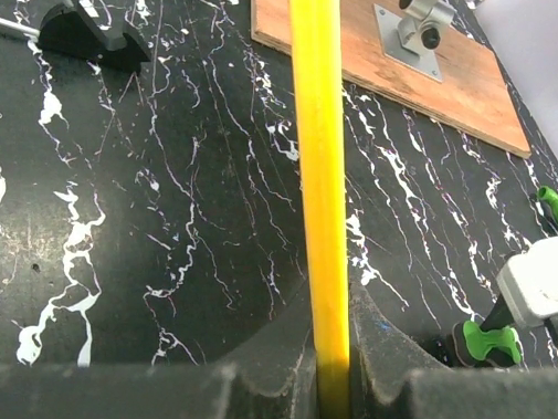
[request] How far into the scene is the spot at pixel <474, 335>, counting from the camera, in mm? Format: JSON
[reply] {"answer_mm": 387}
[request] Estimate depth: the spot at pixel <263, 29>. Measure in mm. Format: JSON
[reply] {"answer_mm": 490}
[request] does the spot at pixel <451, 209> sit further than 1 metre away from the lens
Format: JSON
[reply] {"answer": false}
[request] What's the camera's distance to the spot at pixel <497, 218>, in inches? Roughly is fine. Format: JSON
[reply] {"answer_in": 22}
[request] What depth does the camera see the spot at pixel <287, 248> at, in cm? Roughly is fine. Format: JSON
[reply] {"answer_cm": 38}
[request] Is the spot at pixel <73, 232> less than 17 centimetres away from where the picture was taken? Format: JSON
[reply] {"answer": false}
